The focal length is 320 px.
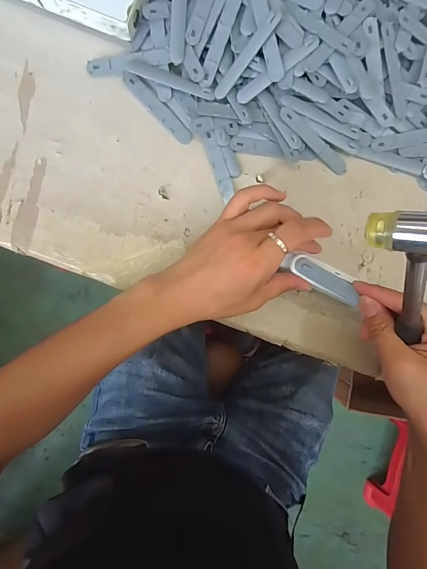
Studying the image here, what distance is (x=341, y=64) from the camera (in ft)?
1.08

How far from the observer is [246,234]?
0.27m

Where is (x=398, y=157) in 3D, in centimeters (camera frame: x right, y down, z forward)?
(20.5, -14.1, 35.6)

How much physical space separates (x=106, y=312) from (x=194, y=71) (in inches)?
10.26

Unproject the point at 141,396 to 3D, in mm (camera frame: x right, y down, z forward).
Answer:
(-107, 166, 475)

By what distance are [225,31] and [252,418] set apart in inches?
19.77

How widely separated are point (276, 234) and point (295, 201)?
0.377ft

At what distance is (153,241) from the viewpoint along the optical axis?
0.35 meters

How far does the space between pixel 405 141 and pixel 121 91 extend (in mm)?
313

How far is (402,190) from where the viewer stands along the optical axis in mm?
358

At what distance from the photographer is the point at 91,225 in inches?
13.59

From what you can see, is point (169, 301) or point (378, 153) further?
point (378, 153)

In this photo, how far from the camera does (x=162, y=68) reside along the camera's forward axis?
13.17 inches

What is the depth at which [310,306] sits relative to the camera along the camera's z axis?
35.7 centimetres

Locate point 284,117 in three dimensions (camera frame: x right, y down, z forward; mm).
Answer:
(74, -175, 337)

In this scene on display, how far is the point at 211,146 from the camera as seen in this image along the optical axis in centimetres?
34.7

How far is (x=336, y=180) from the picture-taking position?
0.36 meters

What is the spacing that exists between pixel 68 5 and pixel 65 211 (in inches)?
7.74

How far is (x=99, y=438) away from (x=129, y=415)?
0.232ft

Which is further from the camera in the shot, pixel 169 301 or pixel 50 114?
pixel 50 114

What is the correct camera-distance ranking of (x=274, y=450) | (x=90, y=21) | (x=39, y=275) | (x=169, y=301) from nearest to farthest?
1. (x=169, y=301)
2. (x=90, y=21)
3. (x=274, y=450)
4. (x=39, y=275)

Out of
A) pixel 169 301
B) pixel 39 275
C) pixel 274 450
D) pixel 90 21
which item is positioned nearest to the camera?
pixel 169 301

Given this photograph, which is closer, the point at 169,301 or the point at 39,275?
the point at 169,301
